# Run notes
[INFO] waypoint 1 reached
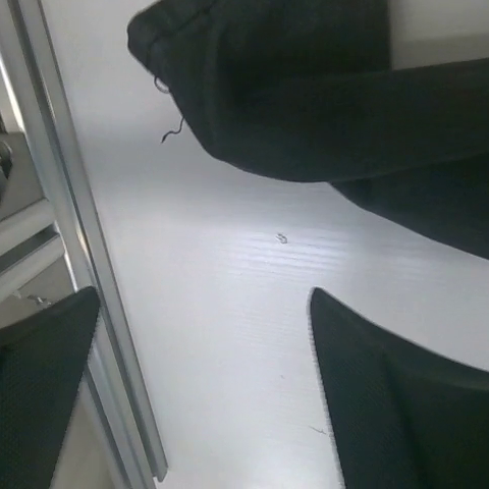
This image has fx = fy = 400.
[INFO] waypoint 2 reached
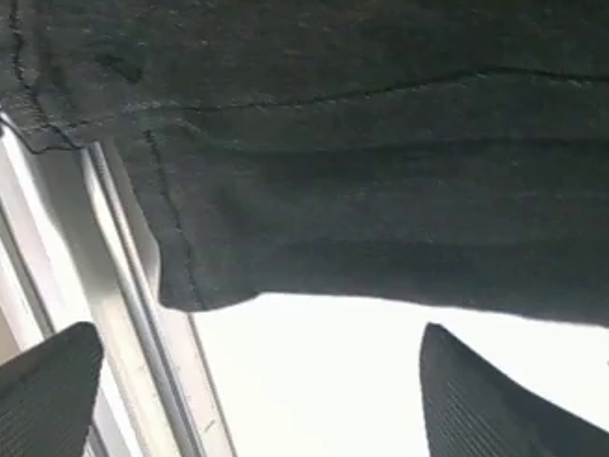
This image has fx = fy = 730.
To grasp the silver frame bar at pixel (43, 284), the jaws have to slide left.
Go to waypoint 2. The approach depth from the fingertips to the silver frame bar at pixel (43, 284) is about 4.3 cm.
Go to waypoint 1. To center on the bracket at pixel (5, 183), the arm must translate left.
